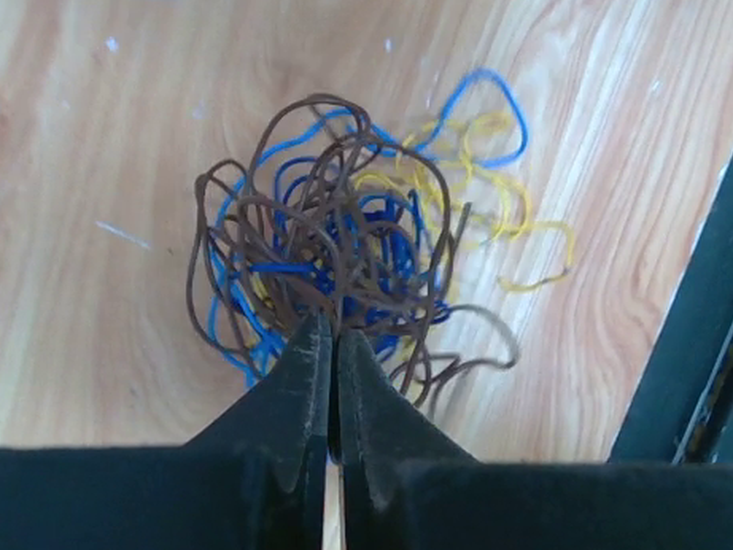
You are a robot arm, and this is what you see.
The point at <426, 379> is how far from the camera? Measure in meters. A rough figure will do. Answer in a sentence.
The point at <426, 379> lies at roughly 0.27 m from the camera.
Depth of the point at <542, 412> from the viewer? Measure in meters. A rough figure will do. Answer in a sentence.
The point at <542, 412> appears at a camera distance of 0.28 m.
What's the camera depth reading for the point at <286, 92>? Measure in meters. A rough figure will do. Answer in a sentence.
The range from the camera to the point at <286, 92> is 0.25 m.
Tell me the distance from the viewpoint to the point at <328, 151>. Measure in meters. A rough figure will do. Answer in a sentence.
The point at <328, 151> is at a depth of 0.25 m.
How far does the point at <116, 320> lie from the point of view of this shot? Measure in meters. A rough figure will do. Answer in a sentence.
The distance from the camera to the point at <116, 320> is 0.26 m.
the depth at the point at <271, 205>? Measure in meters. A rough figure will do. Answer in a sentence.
In camera coordinates, the point at <271, 205> has a depth of 0.24 m.
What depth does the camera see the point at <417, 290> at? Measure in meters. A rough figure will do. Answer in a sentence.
The point at <417, 290> is at a depth of 0.25 m.
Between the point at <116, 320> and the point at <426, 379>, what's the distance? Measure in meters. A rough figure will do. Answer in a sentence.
A string stretched from the point at <116, 320> to the point at <426, 379> would measure 0.12 m.
